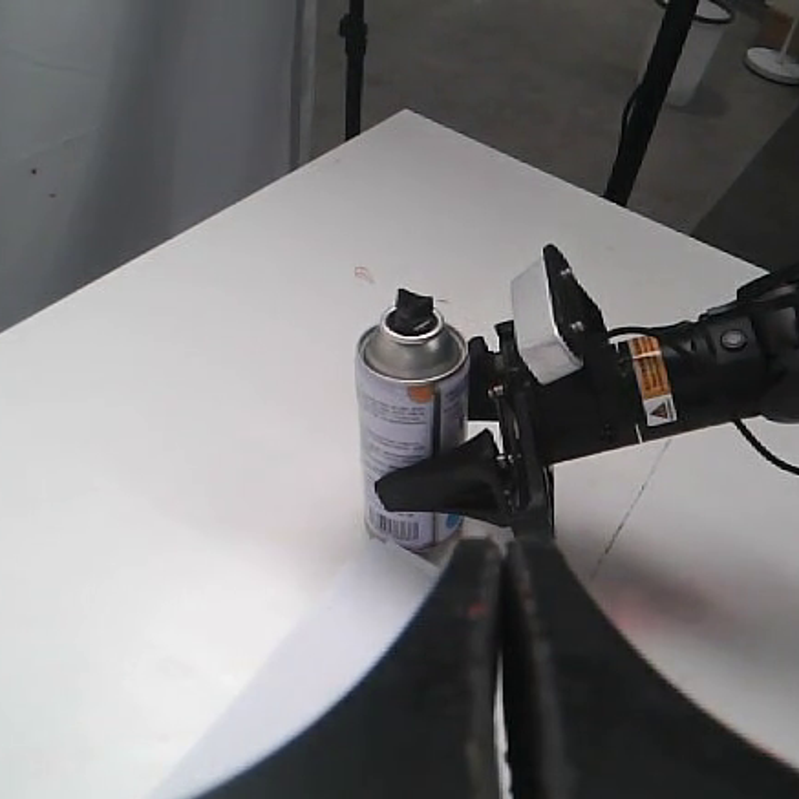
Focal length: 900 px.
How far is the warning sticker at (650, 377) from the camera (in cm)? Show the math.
True size ≈ 4.3 cm
Edges: (638, 336), (665, 423)
Size in the image = sqrt((665 - 638)^2 + (423 - 336)^2) = 91 px
Distance from the camera = focal length * true size / size in the image = 900 * 4.3 / 91 = 42.5 cm
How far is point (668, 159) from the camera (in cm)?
274.3
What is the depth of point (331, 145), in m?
2.430
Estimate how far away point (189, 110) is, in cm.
107.6
